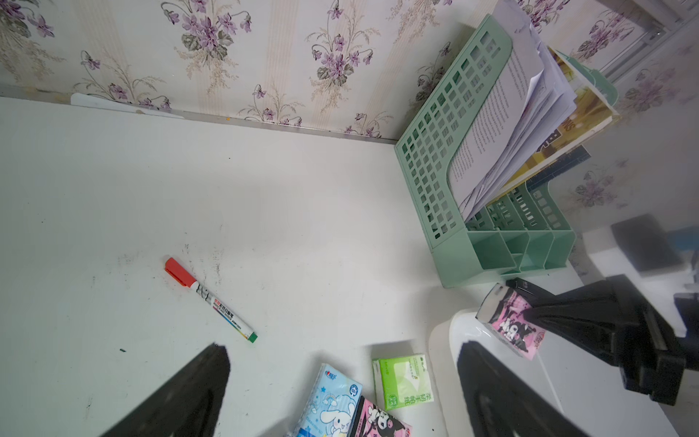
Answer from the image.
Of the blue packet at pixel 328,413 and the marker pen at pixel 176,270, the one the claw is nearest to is the blue packet.
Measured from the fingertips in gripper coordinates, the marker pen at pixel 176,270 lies 0.209 m to the left, 0.106 m down and 0.179 m forward.
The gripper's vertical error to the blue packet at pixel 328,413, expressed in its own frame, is 0.221 m down.
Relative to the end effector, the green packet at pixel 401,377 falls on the right.
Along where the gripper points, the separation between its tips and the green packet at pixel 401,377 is 0.135 m.
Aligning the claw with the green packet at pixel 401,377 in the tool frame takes 0.074 m to the right and 0.235 m down.
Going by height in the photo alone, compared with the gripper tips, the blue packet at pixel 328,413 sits lower.
